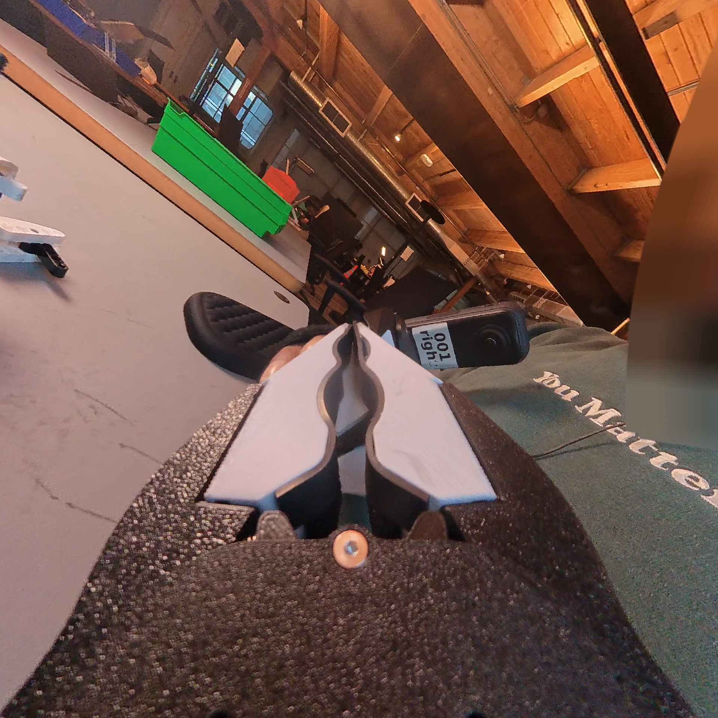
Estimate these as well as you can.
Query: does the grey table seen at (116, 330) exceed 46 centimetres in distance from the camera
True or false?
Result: false
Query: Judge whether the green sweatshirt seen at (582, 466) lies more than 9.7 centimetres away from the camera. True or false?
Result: true
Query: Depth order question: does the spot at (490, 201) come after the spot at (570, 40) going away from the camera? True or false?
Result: true
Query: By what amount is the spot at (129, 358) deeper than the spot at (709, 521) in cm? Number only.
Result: 7.4
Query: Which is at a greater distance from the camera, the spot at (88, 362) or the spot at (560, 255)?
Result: spot at (560, 255)
